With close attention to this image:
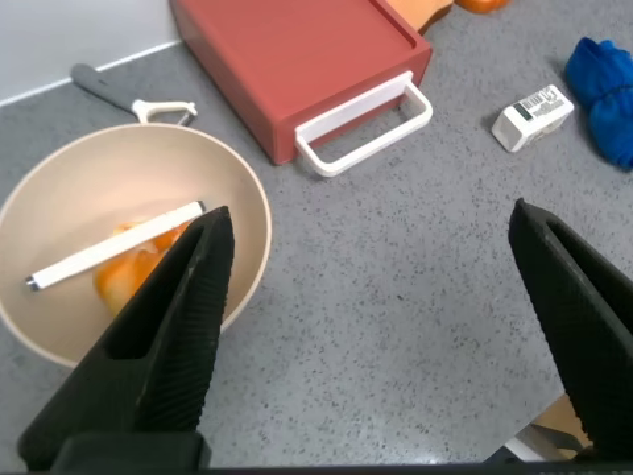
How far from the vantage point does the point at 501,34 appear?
0.563m

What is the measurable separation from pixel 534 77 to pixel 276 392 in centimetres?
49.8

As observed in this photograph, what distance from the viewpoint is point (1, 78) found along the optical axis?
17.90 inches

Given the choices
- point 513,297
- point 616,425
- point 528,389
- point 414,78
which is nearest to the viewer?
point 616,425

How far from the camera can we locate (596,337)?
0.080 m

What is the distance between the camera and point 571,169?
0.484 metres

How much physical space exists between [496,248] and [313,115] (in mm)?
233

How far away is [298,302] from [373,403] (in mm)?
112

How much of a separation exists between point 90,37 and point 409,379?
0.483 meters

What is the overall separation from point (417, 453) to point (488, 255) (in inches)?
8.05

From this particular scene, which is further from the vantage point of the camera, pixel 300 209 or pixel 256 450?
pixel 300 209

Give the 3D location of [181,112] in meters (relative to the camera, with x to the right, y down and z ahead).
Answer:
(-0.149, -0.138, 0.478)

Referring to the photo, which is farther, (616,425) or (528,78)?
(528,78)

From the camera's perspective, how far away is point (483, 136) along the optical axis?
49.4 cm

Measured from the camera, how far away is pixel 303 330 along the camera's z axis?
394 millimetres

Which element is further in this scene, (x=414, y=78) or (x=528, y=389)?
(x=414, y=78)

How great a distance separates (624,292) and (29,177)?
38.0 centimetres

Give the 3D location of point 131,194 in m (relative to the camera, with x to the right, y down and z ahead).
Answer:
(-0.170, -0.040, 0.401)

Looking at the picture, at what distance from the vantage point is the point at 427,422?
1.209ft

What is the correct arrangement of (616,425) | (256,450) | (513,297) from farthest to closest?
(513,297), (256,450), (616,425)

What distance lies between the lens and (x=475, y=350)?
0.396 metres

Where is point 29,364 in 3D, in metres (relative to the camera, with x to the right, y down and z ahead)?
(-0.242, 0.108, 0.370)

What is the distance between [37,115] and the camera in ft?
1.543
